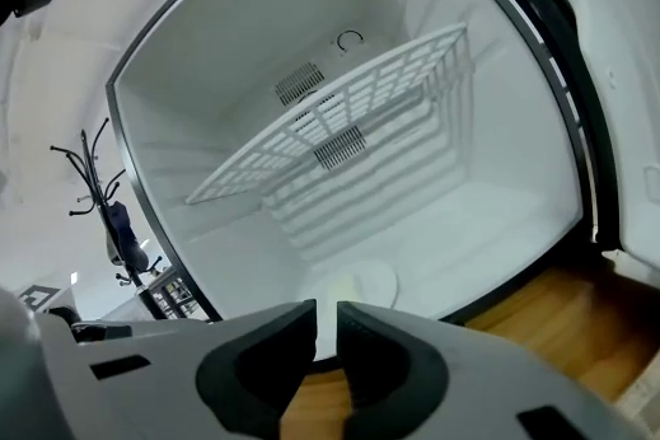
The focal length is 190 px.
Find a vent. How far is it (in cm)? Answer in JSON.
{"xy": [349, 143], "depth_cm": 32.6}
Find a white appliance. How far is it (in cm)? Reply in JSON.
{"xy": [419, 87], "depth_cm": 28.0}
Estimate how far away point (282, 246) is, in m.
0.34
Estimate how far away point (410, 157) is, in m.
0.31
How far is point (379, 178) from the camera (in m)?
0.33
